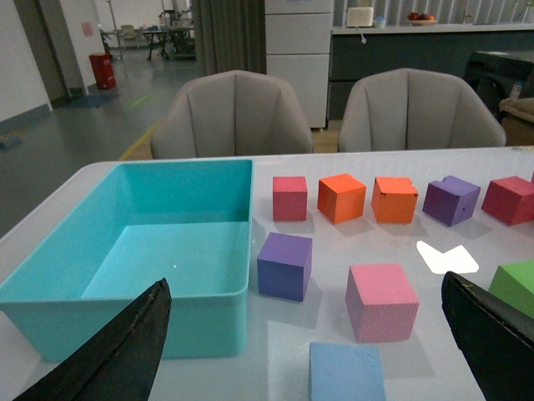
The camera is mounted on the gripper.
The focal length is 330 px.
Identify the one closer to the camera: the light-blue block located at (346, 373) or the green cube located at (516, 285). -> the light-blue block
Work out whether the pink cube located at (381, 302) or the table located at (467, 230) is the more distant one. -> the table
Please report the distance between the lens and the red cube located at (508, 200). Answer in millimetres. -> approx. 549 millimetres
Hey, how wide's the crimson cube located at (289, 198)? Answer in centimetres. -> approx. 5.6 centimetres
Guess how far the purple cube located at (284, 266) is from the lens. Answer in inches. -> approx. 15.6 inches
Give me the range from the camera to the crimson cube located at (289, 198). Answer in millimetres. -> approx. 560 millimetres
